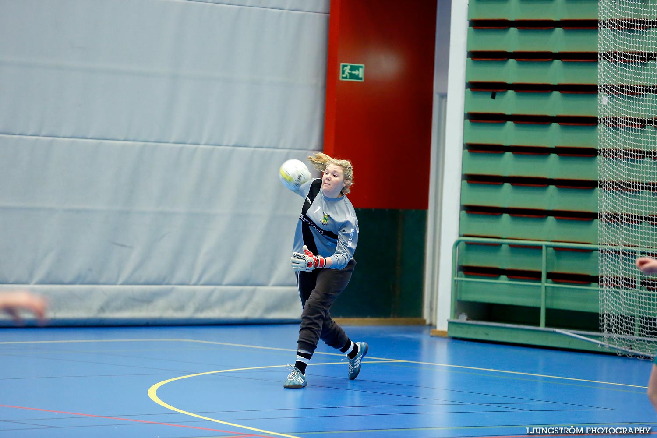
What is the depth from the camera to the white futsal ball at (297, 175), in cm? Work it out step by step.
Edges: (282, 184), (304, 164)
Physical size parallel to the image plane: about 24.7 cm
Size in the image = sqrt((304 - 282)^2 + (184 - 164)^2) = 30 px
Focal length: about 1730 px
Depth = focal length * physical size / size in the image = 1730 * 24.7 / 30 = 1424.4 cm
